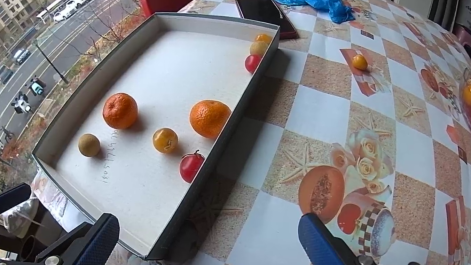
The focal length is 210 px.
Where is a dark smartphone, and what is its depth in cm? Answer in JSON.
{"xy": [260, 8], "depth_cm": 30.4}
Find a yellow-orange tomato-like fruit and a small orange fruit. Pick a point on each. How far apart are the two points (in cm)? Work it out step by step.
Yellow-orange tomato-like fruit: at (165, 140), depth ~ 18.8 cm
Small orange fruit: at (208, 115), depth ~ 17.8 cm
Gap across the image ~ 4.3 cm
Depth gap = 18.8 - 17.8 = 1.0 cm
Straight-line distance = sqrt(gap across the image**2 + depth gap**2) = sqrt(4.3**2 + 1.0**2) = 4.4 cm
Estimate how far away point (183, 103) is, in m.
0.229
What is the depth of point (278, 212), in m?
0.162
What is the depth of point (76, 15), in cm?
244.0
